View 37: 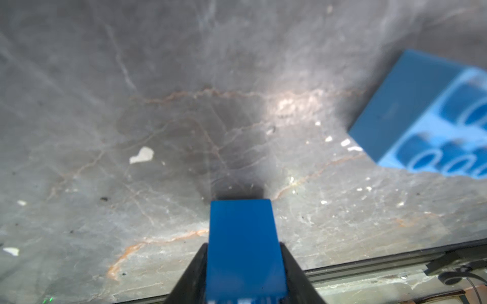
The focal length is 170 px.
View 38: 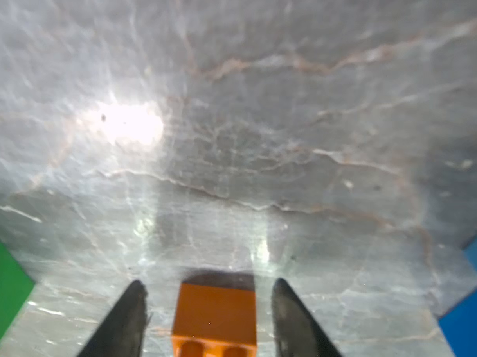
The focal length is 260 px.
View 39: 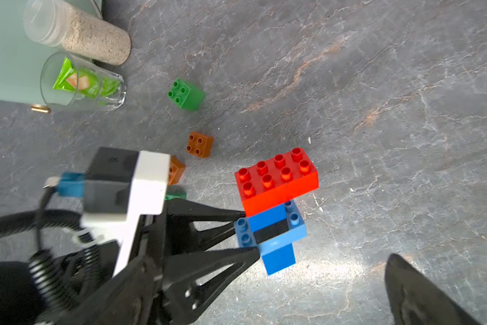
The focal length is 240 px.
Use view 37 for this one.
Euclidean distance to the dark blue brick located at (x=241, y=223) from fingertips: 2.4 centimetres
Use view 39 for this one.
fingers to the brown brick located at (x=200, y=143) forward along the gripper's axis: 24.9 centimetres
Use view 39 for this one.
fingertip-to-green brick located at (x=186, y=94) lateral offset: 12.5 centimetres to the left
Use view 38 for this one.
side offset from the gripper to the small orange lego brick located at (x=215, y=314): 0.2 centimetres to the right
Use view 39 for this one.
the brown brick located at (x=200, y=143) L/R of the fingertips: Left
